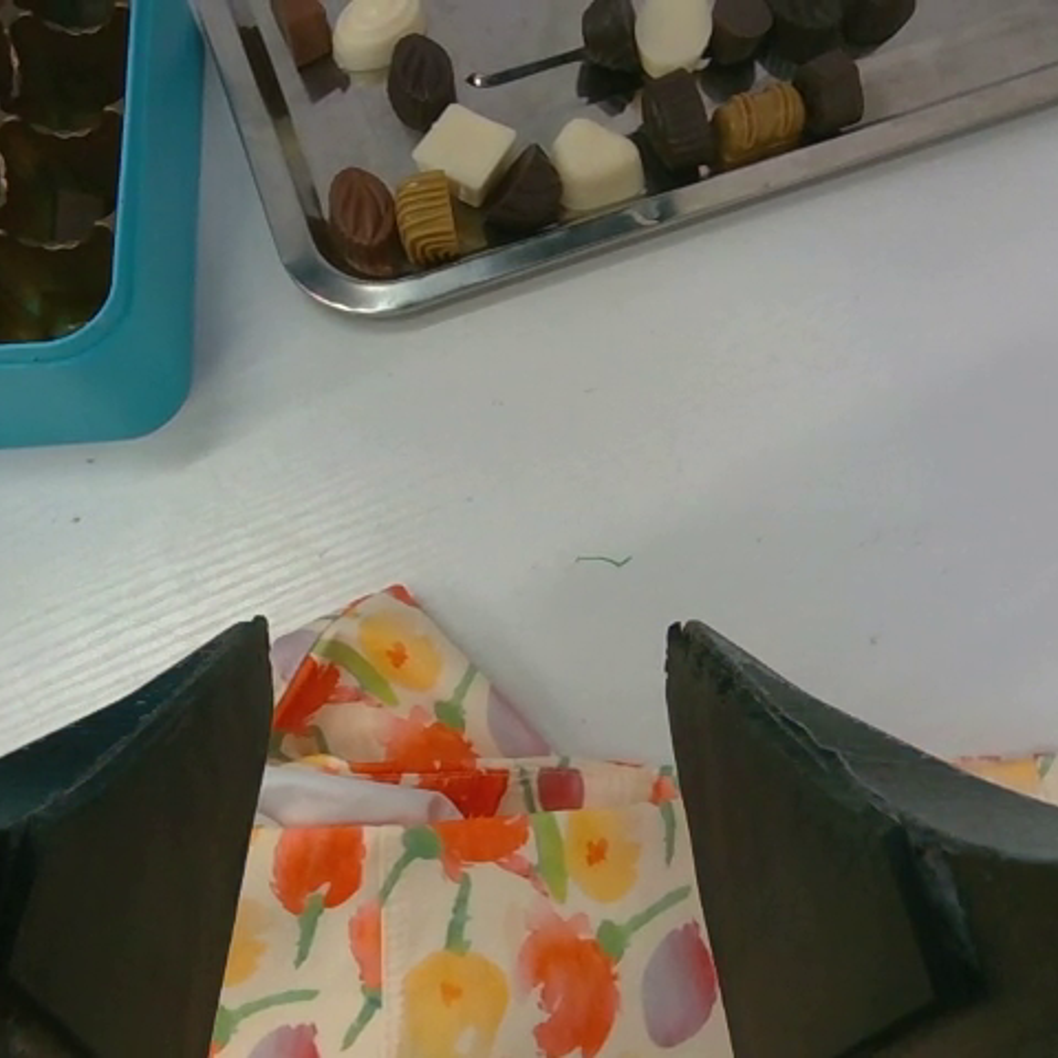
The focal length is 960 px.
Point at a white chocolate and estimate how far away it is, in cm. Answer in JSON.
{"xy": [463, 148], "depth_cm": 32.7}
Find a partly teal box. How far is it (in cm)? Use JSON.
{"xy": [93, 384], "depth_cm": 28.3}
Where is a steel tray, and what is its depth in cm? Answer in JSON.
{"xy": [990, 60], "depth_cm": 35.4}
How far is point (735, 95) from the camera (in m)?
0.352
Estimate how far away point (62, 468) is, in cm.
31.6
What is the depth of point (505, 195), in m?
0.322
